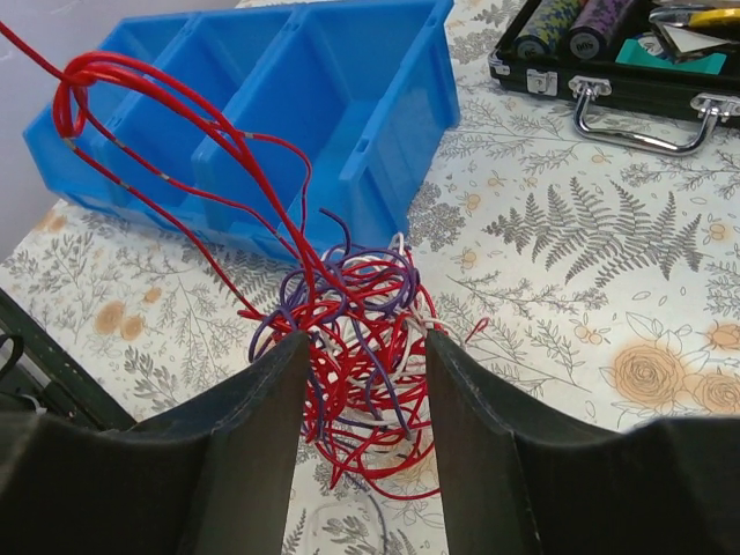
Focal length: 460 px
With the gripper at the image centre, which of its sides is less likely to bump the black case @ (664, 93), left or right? left
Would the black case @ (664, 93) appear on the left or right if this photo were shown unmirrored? right
